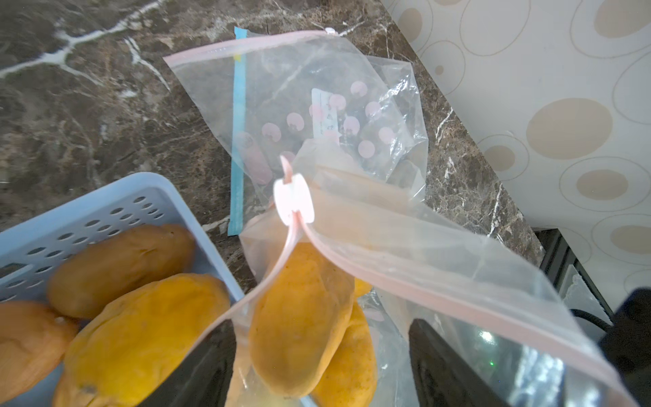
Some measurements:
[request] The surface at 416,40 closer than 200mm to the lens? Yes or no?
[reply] no
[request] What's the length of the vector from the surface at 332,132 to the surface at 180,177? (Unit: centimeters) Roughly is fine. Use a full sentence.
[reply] The distance separating the surface at 332,132 and the surface at 180,177 is roughly 20cm.
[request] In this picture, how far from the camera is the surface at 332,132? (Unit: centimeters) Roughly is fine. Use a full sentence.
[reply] The surface at 332,132 sits 33cm from the camera.
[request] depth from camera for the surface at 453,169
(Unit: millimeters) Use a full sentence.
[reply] The distance between the lens and the surface at 453,169 is 408mm.
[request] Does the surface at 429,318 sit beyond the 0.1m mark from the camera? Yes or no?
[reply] yes
